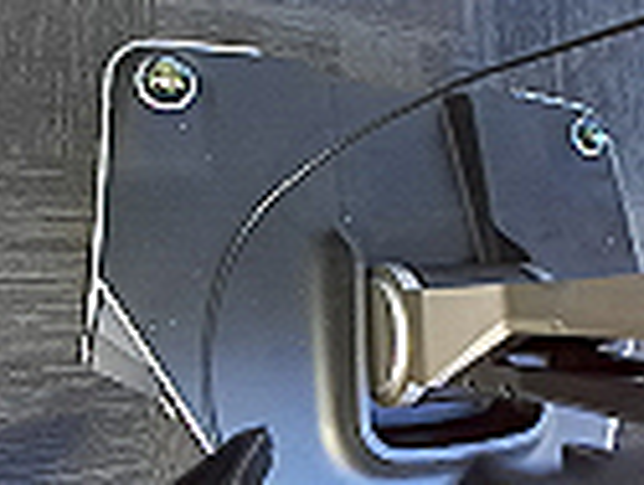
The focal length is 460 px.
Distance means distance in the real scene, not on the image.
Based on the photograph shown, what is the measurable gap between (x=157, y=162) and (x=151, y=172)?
0.011m

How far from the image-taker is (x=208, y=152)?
0.461 m

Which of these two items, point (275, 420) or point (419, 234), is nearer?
point (275, 420)

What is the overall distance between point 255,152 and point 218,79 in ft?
0.270

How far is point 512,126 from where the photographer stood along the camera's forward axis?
2.015 ft

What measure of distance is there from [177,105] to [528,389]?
39.2cm

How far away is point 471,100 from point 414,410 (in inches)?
15.40

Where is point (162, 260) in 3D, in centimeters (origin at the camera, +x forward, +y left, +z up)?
(42.0, 14.5, -1.7)

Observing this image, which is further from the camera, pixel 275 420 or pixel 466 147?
pixel 466 147

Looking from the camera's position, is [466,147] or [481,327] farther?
[466,147]

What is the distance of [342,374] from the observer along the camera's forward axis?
1.392ft

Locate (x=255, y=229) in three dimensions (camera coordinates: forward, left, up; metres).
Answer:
(0.458, 0.066, 0.012)

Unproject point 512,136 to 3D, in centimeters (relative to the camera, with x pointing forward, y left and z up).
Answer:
(61.1, -25.2, 13.9)

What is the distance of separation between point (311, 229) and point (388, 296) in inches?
4.73

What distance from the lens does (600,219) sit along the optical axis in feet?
2.057

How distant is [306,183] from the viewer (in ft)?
1.614

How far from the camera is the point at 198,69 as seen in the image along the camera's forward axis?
0.472 m

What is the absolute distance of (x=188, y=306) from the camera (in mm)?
416

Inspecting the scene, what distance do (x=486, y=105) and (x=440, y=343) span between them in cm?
38.0

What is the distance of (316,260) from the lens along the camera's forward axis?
0.471 meters

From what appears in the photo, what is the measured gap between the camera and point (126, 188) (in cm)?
42.4
